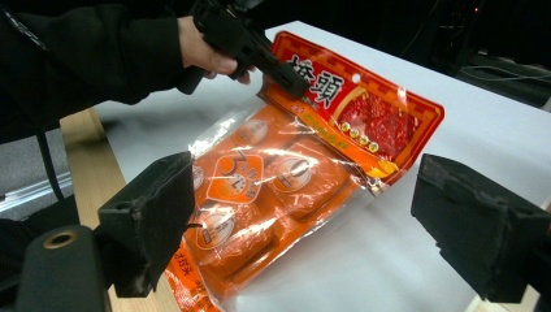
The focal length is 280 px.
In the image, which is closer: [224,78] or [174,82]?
[174,82]

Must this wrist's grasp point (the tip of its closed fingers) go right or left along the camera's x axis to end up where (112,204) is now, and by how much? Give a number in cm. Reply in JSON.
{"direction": "left", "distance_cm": 4.6}

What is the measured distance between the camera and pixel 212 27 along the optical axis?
26.3 cm

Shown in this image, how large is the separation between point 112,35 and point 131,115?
0.16 metres

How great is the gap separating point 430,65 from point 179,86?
1.66 m

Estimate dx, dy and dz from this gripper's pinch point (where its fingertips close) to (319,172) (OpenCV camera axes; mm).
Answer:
(31, 8, 141)

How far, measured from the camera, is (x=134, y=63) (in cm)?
29.3

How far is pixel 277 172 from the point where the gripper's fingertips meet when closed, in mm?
149

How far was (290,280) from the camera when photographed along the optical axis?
22.8 centimetres

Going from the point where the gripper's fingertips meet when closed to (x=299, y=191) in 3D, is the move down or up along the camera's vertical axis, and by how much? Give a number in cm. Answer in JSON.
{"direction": "down", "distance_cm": 2.5}

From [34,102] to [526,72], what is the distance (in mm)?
2322

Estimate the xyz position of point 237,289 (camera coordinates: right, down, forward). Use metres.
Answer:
(-0.030, 0.106, 0.222)

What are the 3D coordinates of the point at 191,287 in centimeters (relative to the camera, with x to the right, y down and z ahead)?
(-6.5, 10.3, 21.9)

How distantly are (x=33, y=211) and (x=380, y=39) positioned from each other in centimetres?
178.5

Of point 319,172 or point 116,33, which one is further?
point 116,33

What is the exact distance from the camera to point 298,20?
1.53 meters

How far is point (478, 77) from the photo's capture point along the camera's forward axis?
170.2 cm

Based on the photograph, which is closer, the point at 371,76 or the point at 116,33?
the point at 371,76

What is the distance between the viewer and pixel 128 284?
0.07 metres

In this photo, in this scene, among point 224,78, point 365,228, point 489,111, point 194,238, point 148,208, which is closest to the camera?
point 148,208

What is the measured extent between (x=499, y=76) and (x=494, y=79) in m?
0.07

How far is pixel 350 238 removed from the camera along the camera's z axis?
25.3 centimetres

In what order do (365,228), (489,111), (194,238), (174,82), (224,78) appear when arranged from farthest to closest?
1. (224,78)
2. (489,111)
3. (174,82)
4. (365,228)
5. (194,238)

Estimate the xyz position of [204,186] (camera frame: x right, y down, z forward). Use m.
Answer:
(-0.066, 0.029, 0.266)

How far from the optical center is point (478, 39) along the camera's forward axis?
75.13 inches

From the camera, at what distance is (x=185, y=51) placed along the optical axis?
29.1 cm

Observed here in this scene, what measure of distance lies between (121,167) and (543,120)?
53.7cm
